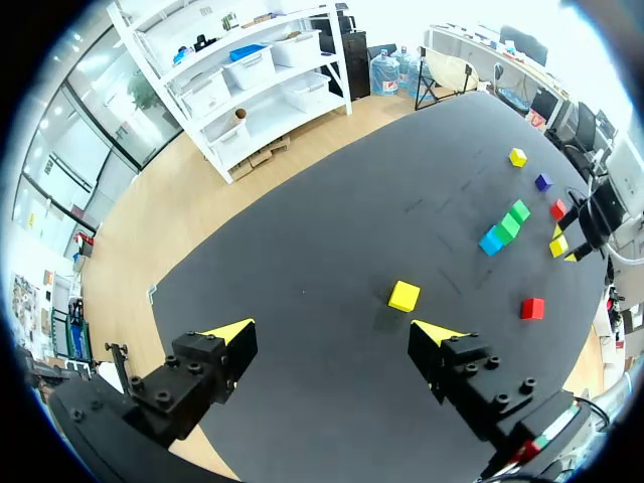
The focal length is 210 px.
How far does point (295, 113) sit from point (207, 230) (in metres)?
1.089

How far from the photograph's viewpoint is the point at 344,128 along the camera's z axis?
1.469 m

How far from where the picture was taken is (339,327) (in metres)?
0.269

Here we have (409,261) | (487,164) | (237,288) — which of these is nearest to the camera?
(409,261)

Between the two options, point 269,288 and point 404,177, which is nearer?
point 269,288

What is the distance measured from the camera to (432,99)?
1.419 m

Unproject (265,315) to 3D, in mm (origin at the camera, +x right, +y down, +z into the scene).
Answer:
(-97, 102, 289)

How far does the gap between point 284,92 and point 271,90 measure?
0.762ft

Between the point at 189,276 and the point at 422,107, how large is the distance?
2016 millimetres

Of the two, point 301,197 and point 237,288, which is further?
point 301,197

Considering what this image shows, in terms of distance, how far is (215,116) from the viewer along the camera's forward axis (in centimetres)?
94.9

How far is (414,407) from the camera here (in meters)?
0.208

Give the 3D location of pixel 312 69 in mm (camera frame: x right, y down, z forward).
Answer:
(-163, -1507, 1346)

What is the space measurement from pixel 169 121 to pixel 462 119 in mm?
3125

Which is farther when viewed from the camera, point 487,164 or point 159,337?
point 487,164

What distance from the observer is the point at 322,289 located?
0.960 ft

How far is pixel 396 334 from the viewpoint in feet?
0.832

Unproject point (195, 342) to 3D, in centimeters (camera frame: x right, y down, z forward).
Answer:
(-5.4, 3.9, 6.6)

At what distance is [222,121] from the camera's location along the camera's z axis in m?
1.124

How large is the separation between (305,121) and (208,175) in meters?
0.920

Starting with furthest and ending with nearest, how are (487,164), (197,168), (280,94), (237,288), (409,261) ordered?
(197,168)
(280,94)
(487,164)
(237,288)
(409,261)

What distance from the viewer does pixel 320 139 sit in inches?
57.17

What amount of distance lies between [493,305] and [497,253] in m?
0.086
